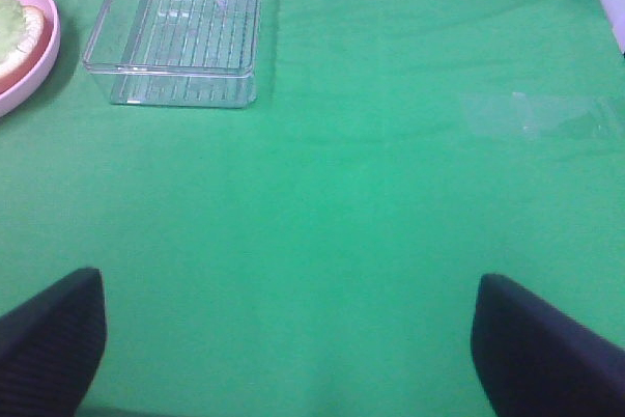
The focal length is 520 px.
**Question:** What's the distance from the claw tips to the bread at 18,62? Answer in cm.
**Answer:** ~39.9 centimeters.

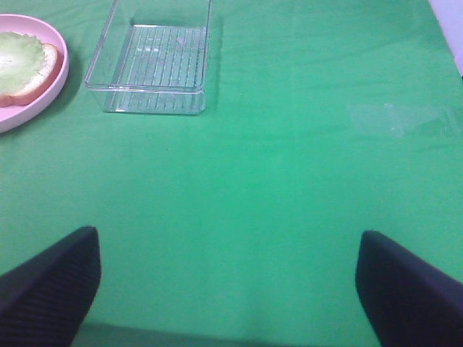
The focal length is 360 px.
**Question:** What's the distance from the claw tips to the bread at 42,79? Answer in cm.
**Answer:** ~40.2 centimeters.

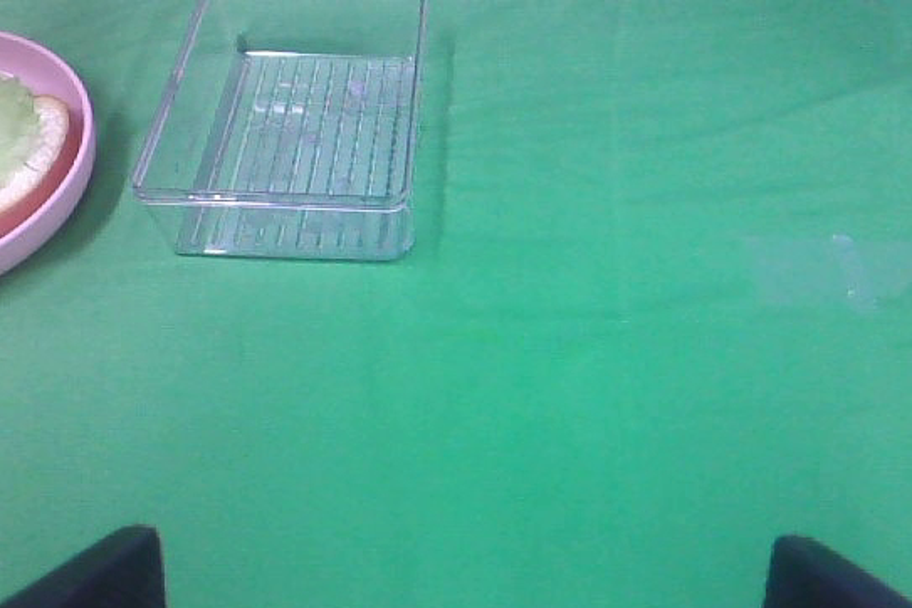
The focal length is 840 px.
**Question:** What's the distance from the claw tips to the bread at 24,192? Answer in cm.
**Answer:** ~39.7 centimeters.

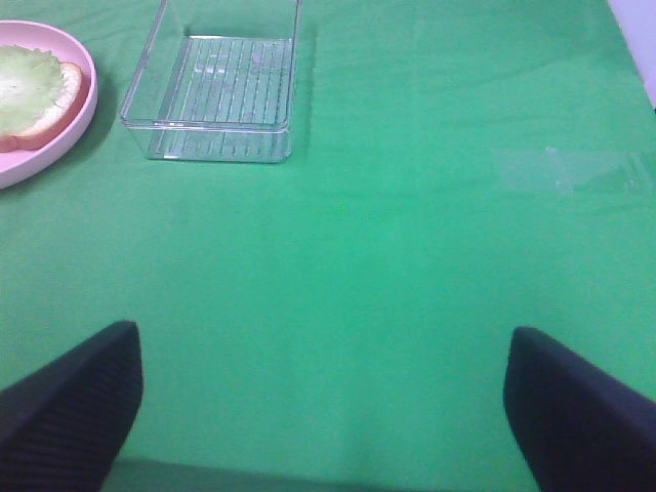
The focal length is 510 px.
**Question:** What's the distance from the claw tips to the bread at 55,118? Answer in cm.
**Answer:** ~39.8 centimeters.

